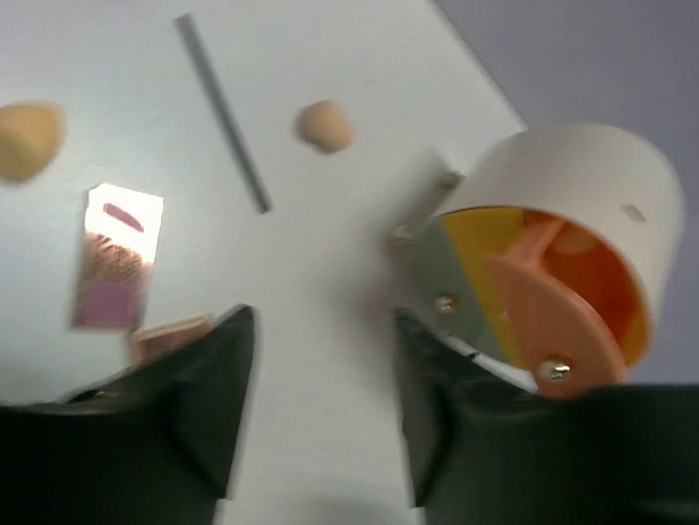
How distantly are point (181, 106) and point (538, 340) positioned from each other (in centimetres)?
35.5

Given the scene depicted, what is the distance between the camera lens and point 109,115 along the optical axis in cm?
32.9

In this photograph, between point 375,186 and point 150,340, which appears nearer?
point 150,340

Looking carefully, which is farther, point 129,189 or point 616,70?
point 616,70

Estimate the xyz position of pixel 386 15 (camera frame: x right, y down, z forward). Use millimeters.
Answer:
(44, -293, 528)

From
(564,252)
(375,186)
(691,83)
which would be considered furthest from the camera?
(691,83)

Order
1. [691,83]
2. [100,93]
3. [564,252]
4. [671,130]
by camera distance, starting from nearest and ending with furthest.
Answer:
[100,93], [564,252], [691,83], [671,130]

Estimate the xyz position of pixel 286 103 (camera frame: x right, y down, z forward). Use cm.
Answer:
(-6.2, -15.5, 43.5)

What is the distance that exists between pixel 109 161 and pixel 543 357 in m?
0.382

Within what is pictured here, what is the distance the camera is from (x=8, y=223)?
0.947ft

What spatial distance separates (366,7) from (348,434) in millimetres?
483

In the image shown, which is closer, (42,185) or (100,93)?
(42,185)

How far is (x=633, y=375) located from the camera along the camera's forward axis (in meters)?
0.787

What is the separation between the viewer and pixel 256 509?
0.414 m

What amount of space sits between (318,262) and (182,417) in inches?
15.21

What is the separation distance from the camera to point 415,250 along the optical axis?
50.5cm

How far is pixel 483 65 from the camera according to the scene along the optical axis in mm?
665

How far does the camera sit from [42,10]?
0.986ft

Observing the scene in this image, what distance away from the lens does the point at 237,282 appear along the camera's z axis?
0.400m

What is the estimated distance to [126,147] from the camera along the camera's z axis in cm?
33.7

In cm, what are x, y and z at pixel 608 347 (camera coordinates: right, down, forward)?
(19.4, 6.4, 33.4)

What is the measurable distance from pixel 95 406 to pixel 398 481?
0.551 metres

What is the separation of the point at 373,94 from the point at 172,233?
0.939ft
